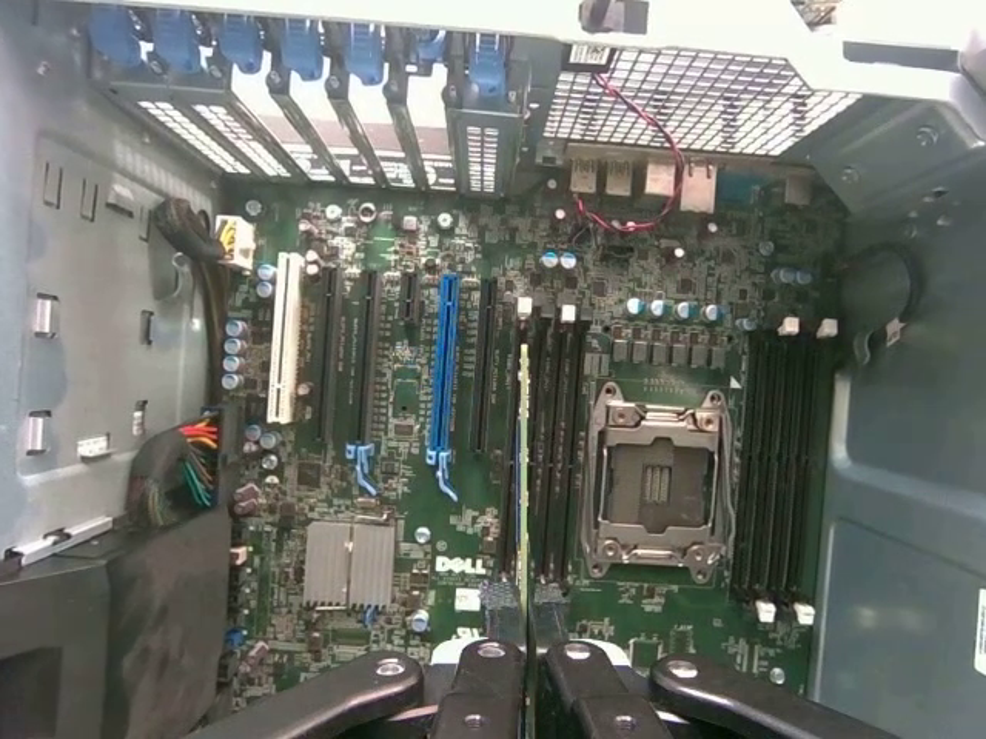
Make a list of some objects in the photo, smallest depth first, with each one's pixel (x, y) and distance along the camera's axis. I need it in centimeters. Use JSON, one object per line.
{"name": "black cable bundle", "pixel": [188, 231], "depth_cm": 25.5}
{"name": "black cable bundle", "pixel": [173, 476], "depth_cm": 26.1}
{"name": "white expansion slot", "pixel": [290, 265], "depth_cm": 30.3}
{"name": "blue expansion slot", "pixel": [438, 454], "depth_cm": 30.6}
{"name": "black memory slot", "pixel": [328, 324], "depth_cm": 31.0}
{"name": "black memory slot", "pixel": [368, 325], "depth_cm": 31.3}
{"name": "black memory slot", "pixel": [481, 404], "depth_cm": 31.3}
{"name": "black memory slot", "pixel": [550, 362], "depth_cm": 31.4}
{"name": "black memory slot", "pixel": [566, 425], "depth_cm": 31.5}
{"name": "green computer motherboard", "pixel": [456, 356], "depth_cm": 31.5}
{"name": "silver CPU socket", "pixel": [655, 478], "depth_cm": 31.6}
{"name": "black memory slot", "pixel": [509, 493], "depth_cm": 31.7}

